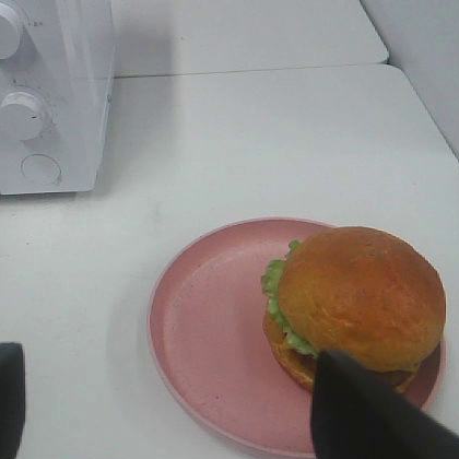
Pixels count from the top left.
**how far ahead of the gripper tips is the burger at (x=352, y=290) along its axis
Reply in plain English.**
It's 19.2 cm.

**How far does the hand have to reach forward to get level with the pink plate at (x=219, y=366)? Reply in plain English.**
23.6 cm ahead.

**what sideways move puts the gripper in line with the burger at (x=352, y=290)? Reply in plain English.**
Best guess: 11.0 cm to the right.

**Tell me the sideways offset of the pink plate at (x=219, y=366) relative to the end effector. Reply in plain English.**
Around 3.7 cm to the right.

